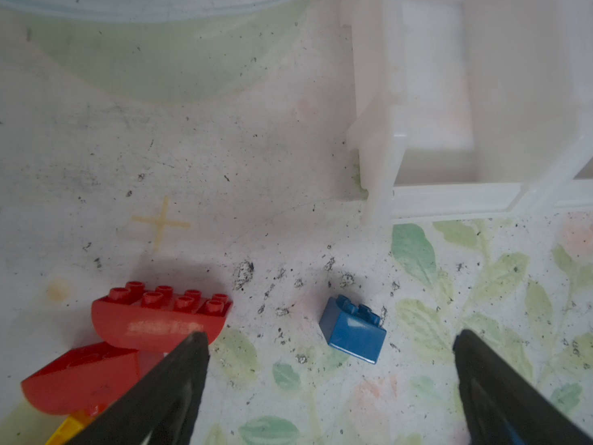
* **left or right from the jaws to the red lego at (138, 319):** left
* **distance from fingertips to the small blue brick at (349, 324):** 6.6 centimeters
* **gripper approach distance the red lego at (138, 319):** 3.5 centimeters
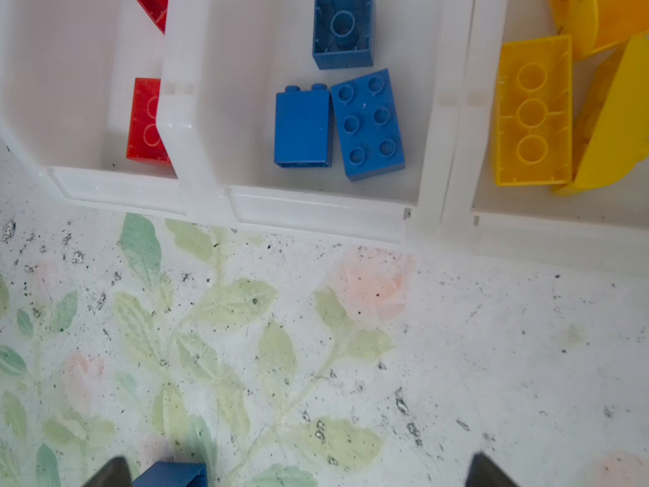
* **left or right from the jaws to the blue lego brick at (342, 9):** right
* **gripper approach distance the blue lego brick at (342, 9):** 19.0 centimeters
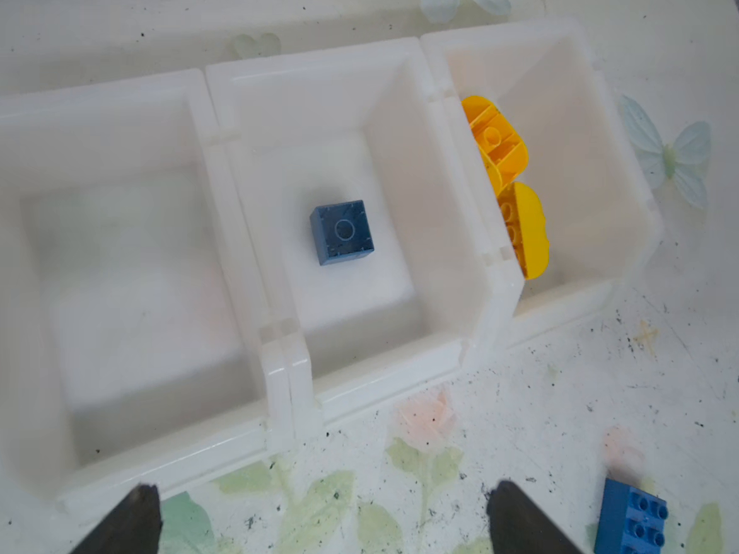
* **left or right from the jaws to the small blue brick at (630, 538):** right
* **gripper approach distance the small blue brick at (630, 538):** 11.1 centimeters
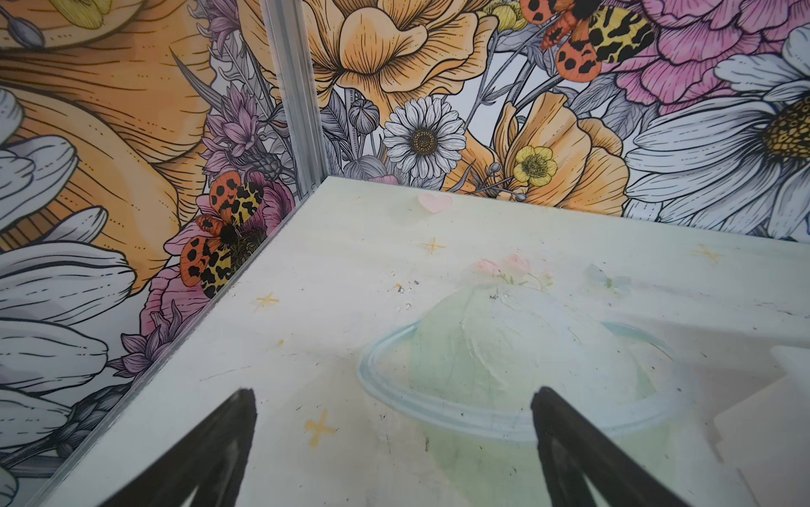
* **left or right from the jaws to the printed butterfly at (212, 257):** left
* **gripper approach distance the printed butterfly at (212, 257):** 23.2 centimeters
